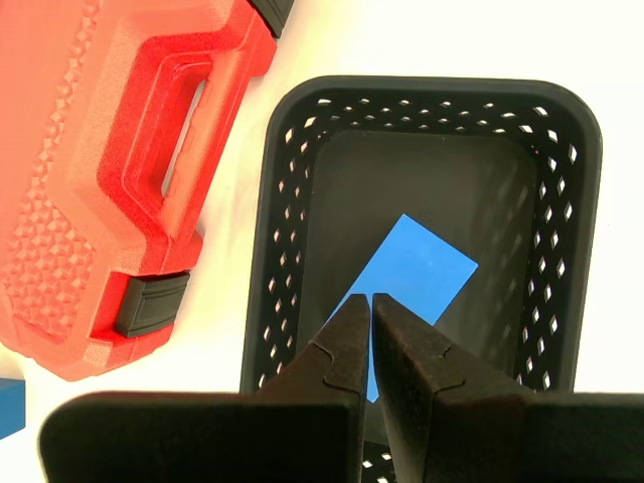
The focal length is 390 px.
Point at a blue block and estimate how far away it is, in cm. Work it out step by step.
Pixel: (415, 267)
Edge pixels: (369, 262), (441, 313)
Size in pixels = √((441 - 369)² + (313 - 262)²) = 88 px
Physical size ≈ 3.8 cm
Depth = focal length × physical size / size in pixels = 390 × 3.8 / 88 = 16.8 cm
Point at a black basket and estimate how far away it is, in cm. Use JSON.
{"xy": [490, 161], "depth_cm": 21.5}
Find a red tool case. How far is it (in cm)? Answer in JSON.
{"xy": [99, 246], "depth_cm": 19.3}
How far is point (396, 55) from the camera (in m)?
0.23
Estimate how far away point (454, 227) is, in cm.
21.9
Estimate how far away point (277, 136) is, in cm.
18.2
